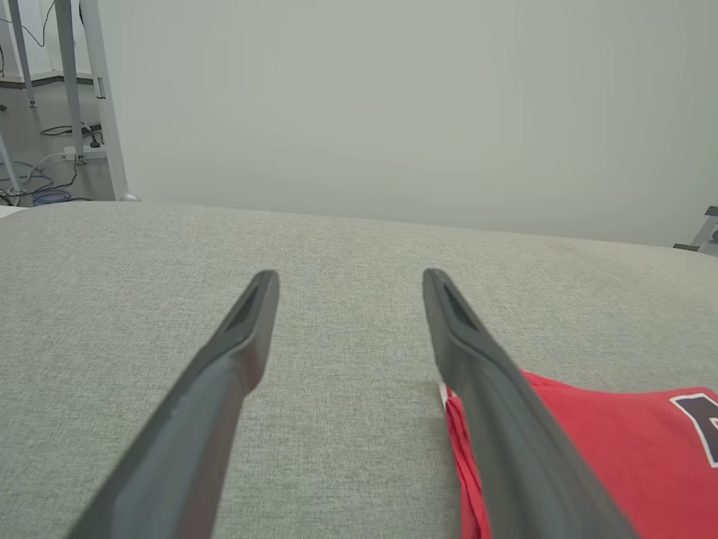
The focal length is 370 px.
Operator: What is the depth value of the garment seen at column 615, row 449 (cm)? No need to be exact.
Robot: 22 centimetres
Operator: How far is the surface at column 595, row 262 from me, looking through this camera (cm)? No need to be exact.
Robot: 48 centimetres
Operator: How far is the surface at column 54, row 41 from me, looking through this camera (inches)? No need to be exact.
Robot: 83 inches
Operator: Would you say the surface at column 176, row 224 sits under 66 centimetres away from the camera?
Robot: yes
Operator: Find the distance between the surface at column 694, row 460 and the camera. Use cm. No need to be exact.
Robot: 22 centimetres
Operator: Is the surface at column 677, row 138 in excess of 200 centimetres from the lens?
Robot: no
